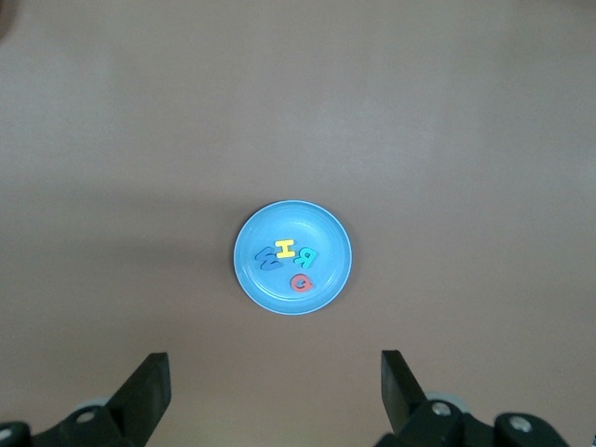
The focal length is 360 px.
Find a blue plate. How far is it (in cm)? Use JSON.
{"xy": [256, 280], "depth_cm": 62.2}
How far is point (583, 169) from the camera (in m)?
0.61
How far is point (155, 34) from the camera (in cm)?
56.4
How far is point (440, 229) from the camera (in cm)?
62.4
